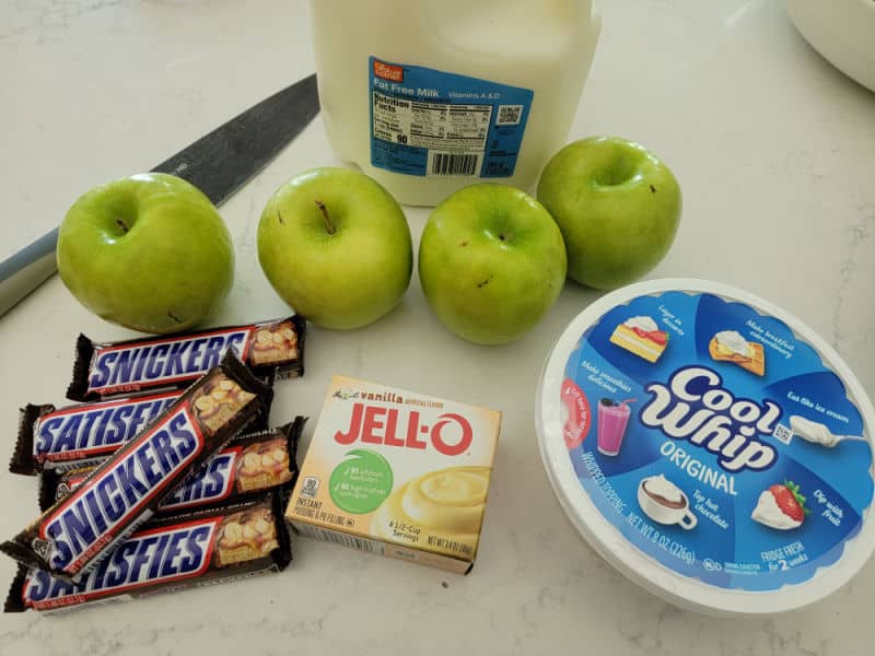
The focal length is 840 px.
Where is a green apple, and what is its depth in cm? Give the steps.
Position in the image: (147, 254)
Endpoints: (59, 232), (232, 276)
Apparent size = sqrt((232 - 59)^2 + (276 - 232)^2) = 179 px
True size: about 8.6 cm
Depth = focal length * true size / apparent size = 840 * 8.6 / 179 = 40.4 cm
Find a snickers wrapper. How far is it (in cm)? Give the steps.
Position in the image: (214, 476)
Endpoints: (39, 500), (295, 460)
Apparent size = sqrt((295 - 39)^2 + (500 - 460)^2) = 259 px
True size: about 12.1 cm
Depth = focal length * true size / apparent size = 840 * 12.1 / 259 = 39.2 cm
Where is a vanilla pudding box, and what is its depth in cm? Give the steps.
Position in the image: (397, 475)
Endpoints: (305, 459), (487, 490)
Apparent size = sqrt((487 - 305)^2 + (490 - 459)^2) = 185 px
True size: about 8.3 cm
Depth = focal length * true size / apparent size = 840 * 8.3 / 185 = 37.7 cm
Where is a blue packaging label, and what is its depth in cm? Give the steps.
Position in the image: (444, 123)
Endpoints: (372, 107), (521, 138)
Apparent size = sqrt((521 - 372)^2 + (138 - 107)^2) = 152 px
True size: about 8.1 cm
Depth = focal length * true size / apparent size = 840 * 8.1 / 152 = 44.8 cm
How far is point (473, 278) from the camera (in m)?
0.406
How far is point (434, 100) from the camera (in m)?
0.436
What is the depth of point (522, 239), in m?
0.416
